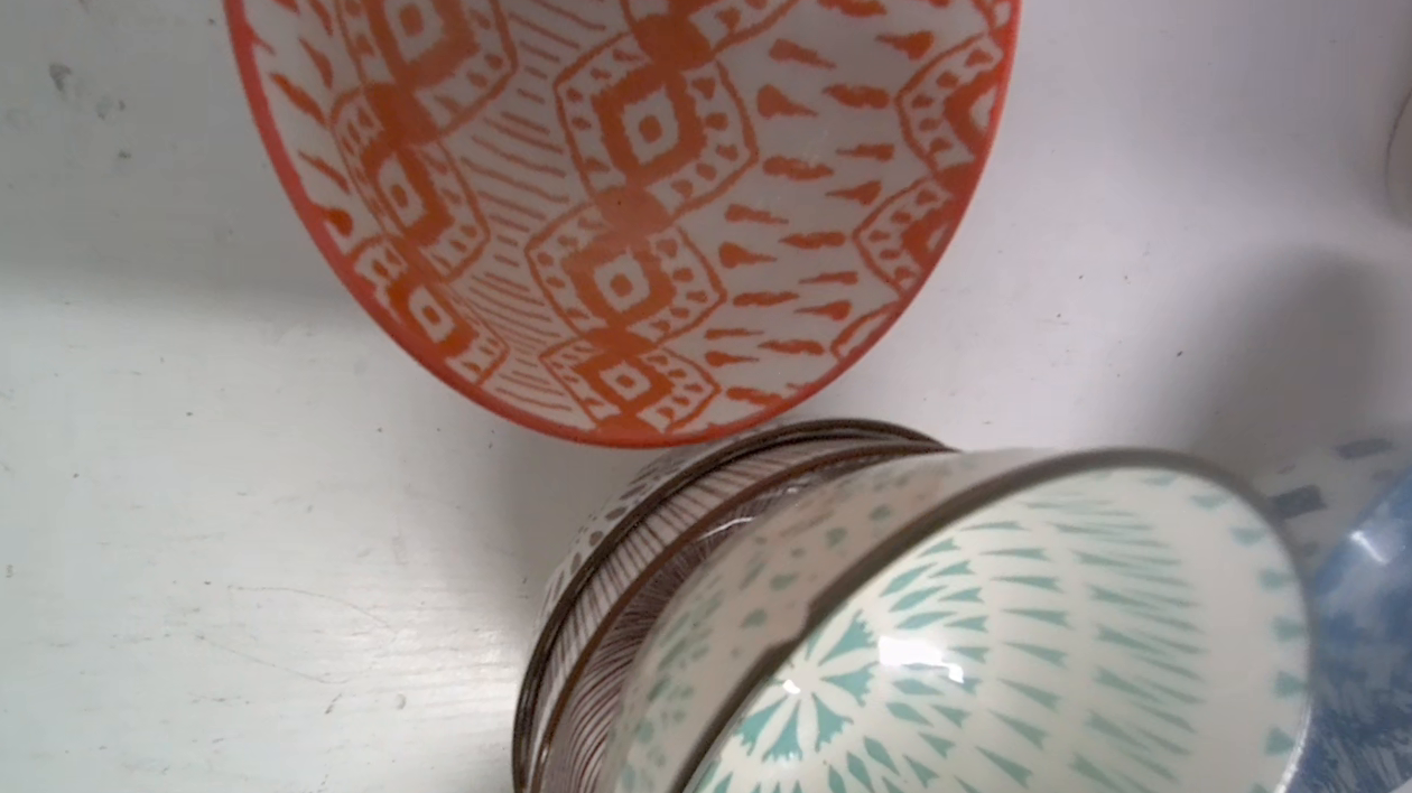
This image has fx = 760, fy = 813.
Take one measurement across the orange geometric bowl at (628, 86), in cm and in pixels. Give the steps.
Physical span ≈ 11.2 cm
Opposite edges: (267, 146), (988, 146)
Span in the image = 988 − 267 = 721 px
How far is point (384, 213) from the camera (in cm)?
12.1
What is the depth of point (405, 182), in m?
0.131
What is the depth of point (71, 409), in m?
0.148
